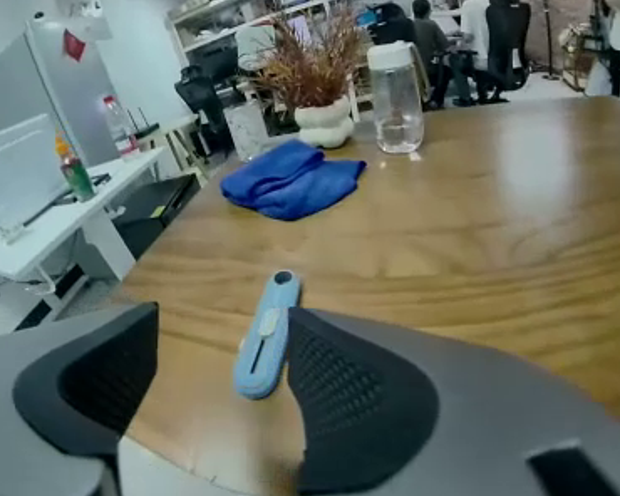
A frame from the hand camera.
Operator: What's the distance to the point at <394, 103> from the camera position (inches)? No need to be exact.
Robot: Estimated at 14in.
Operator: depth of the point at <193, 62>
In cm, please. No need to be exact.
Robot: I'd say 260cm.
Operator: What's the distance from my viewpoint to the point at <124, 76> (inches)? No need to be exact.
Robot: About 57in from the camera.
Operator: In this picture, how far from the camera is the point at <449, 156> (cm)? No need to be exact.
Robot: Approximately 37cm.
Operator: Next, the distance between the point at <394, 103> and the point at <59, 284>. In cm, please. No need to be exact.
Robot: Straight line: 195cm.
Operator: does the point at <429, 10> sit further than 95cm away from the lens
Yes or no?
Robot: yes
